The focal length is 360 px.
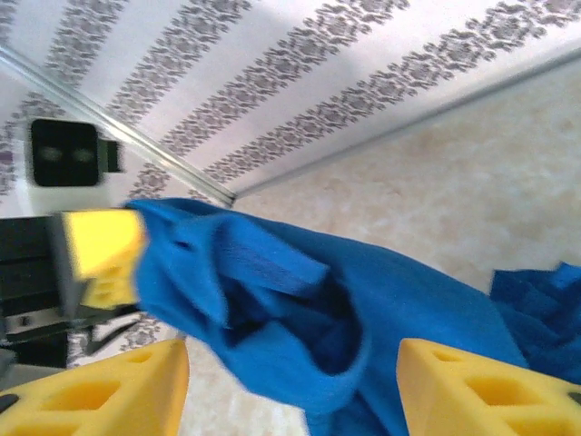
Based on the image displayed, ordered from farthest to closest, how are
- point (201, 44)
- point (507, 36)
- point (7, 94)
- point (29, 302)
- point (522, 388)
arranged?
point (7, 94), point (201, 44), point (507, 36), point (29, 302), point (522, 388)

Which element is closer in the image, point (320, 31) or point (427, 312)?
point (427, 312)

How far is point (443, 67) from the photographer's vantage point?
530mm

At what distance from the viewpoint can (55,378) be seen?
7.0 centimetres

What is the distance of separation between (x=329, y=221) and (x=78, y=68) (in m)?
0.599

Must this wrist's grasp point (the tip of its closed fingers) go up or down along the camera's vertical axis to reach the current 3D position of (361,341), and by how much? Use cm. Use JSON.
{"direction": "down", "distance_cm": 2.1}

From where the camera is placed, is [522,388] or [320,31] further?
[320,31]

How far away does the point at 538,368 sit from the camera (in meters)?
0.293

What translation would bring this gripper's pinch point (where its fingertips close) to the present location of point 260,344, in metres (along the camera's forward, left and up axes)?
(0.066, 0.014, -0.020)

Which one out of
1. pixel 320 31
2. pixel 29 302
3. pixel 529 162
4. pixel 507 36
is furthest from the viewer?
pixel 320 31

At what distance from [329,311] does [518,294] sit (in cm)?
27.5

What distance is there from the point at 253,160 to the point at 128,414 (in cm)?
82.3

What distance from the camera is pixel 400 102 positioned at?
23.80 inches

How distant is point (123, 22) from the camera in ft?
1.973

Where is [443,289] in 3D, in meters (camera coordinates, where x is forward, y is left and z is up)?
(0.212, -0.091, -0.040)

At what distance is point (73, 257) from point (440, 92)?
0.572 meters

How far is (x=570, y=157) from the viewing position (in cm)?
39.3

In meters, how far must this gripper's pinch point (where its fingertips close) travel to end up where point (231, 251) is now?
0.069

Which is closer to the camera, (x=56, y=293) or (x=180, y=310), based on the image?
(x=180, y=310)

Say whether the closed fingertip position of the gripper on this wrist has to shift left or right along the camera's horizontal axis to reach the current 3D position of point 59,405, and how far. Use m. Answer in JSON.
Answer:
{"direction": "left", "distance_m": 0.043}

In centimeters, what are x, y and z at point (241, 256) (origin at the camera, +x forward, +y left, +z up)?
(15.5, 2.2, -1.5)

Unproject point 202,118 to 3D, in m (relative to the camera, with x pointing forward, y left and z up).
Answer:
(0.773, 0.190, 0.224)

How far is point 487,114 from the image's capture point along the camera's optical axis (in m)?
0.504

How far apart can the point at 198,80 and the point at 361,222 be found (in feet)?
1.343

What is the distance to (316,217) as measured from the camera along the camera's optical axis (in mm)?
677

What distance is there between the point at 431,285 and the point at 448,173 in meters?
0.342

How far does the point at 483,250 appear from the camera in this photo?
414mm
